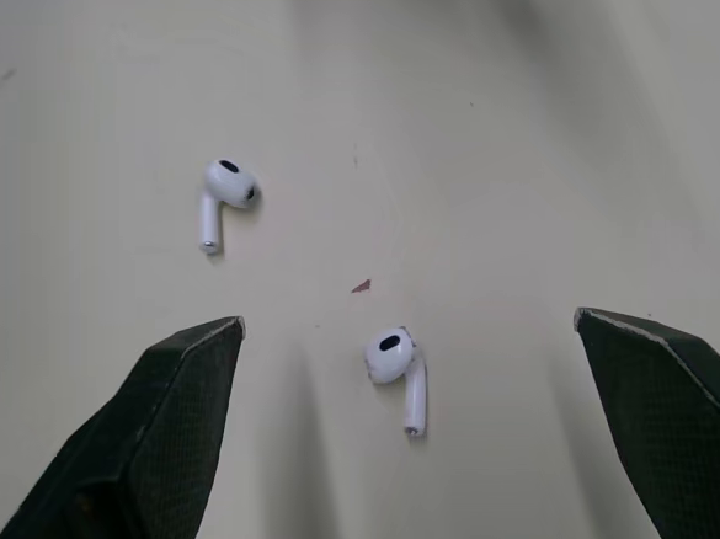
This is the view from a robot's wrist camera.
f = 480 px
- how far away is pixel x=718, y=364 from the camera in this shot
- I'd say 6.7 cm.
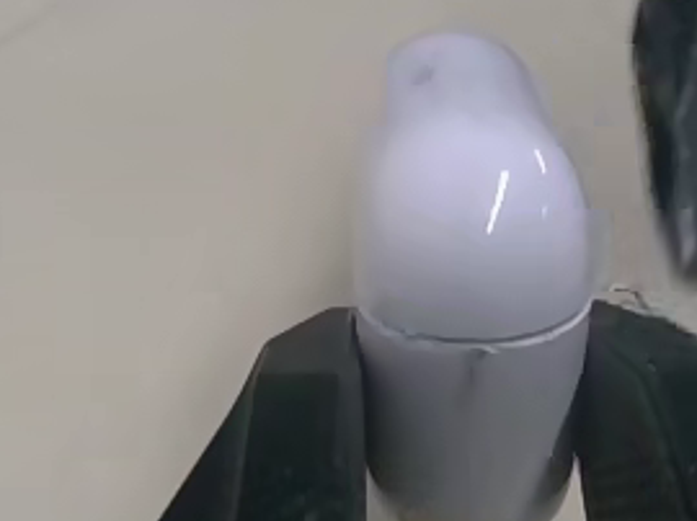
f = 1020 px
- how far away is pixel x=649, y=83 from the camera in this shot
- I'd say 11.0 cm.
